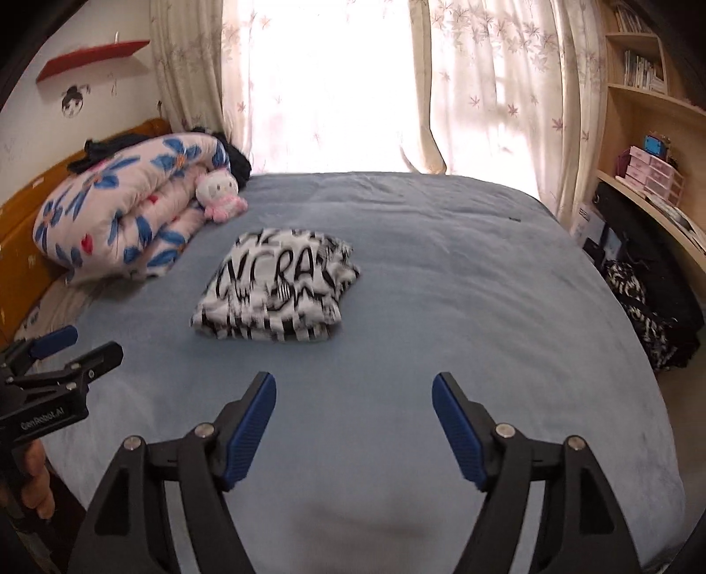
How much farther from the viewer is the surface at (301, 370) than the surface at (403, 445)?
Approximately 93 mm
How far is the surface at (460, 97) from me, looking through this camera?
Approximately 862 mm
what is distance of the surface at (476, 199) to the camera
Approximately 846 mm
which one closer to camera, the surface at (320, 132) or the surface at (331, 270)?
The surface at (331, 270)
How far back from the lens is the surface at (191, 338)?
Approximately 459 mm
